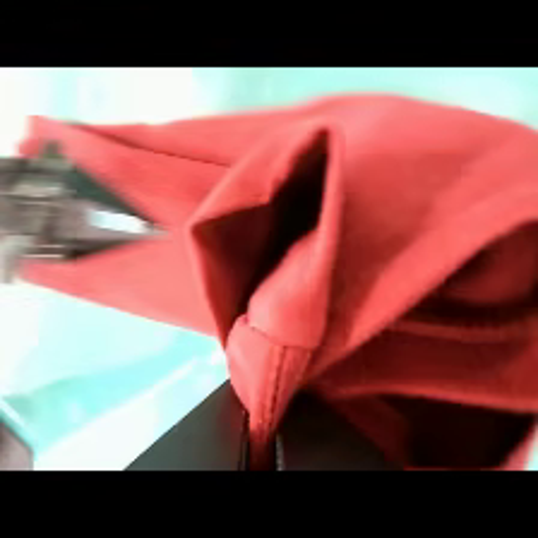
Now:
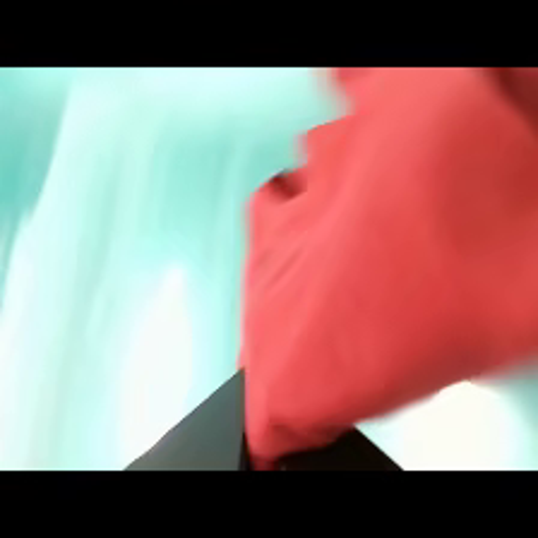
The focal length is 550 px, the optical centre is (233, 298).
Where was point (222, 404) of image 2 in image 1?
on the gripper
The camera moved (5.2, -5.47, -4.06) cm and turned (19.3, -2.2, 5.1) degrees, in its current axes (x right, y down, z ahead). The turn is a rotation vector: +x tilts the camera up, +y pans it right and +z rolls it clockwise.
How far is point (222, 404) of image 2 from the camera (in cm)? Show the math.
Match in image 1: it moves with the camera, so can't triangulate
Depth ≈ 13.5 cm
